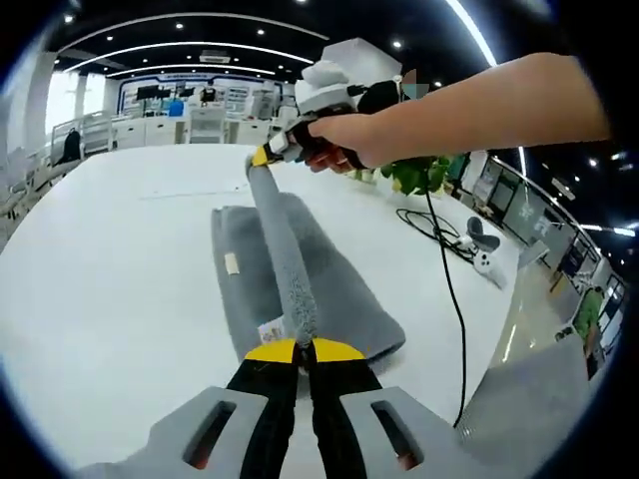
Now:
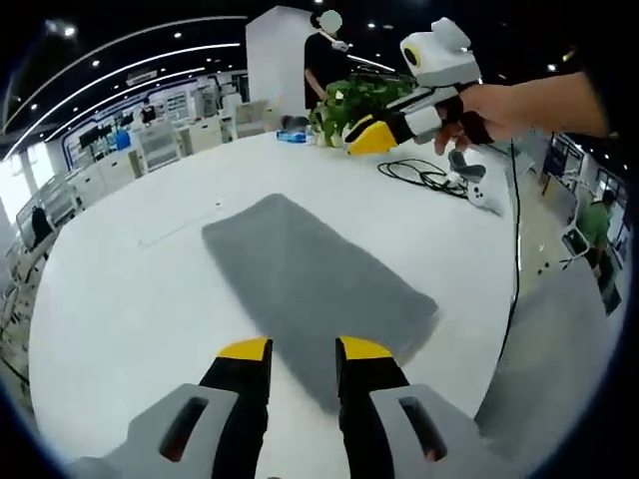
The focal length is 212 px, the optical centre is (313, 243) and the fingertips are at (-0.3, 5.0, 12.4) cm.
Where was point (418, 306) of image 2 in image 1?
[384, 331]
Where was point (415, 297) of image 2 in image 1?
[383, 318]
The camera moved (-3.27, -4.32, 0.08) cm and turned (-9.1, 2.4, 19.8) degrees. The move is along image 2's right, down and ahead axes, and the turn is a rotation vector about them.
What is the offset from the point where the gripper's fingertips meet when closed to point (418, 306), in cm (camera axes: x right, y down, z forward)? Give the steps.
In image 1: (384, 331)
Lens distortion: too large to triangulate
Estimated depth ≈ 22.3 cm
Right of the camera ≈ 12.6 cm
Down from the camera ≈ 7.6 cm
From the fingertips = (right, down, depth) − fingertips = (12.6, 7.6, 22.3) − (-0.3, 5.0, 12.4) = (12.9, 2.6, 9.9) cm
Would closing now pinch that exact spot? no
